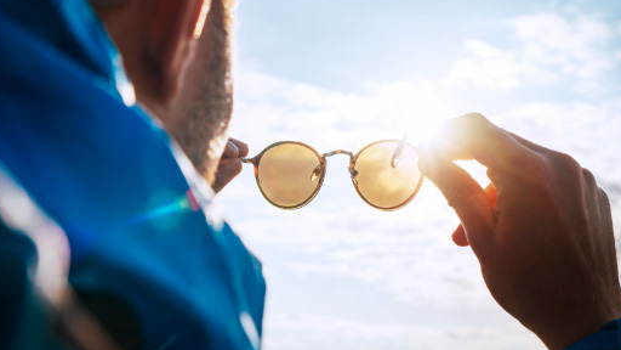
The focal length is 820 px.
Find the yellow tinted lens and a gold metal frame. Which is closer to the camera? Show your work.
Yellow tinted lens: at (387, 175), depth ≈ 57.0 cm
Gold metal frame: at (323, 174), depth ≈ 62.9 cm
Depths: 57.0 < 62.9
Answer: yellow tinted lens
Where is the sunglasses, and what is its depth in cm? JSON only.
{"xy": [366, 173], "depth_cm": 58.4}
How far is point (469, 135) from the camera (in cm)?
38.8
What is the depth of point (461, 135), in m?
0.390
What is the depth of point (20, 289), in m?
0.211
